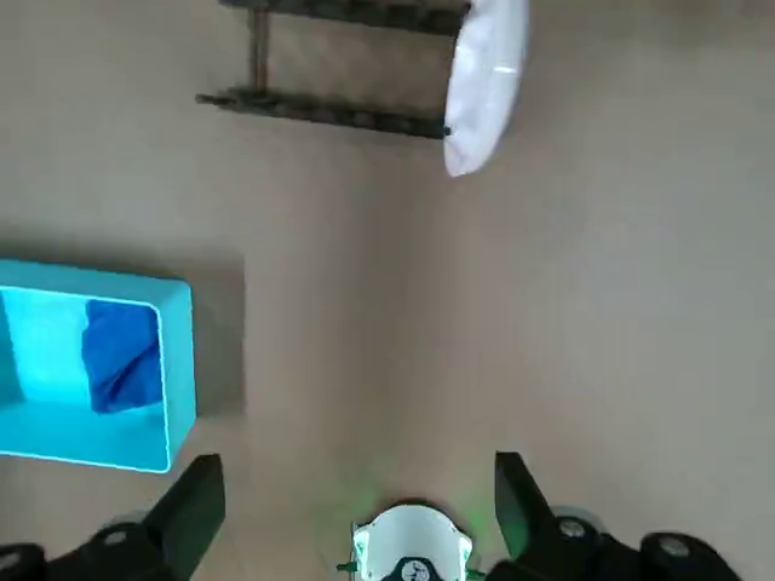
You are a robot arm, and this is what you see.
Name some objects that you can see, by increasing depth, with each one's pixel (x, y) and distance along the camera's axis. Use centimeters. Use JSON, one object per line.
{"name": "blue cloth", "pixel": [120, 343], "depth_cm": 59.3}
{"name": "light blue box", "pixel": [50, 419], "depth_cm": 65.2}

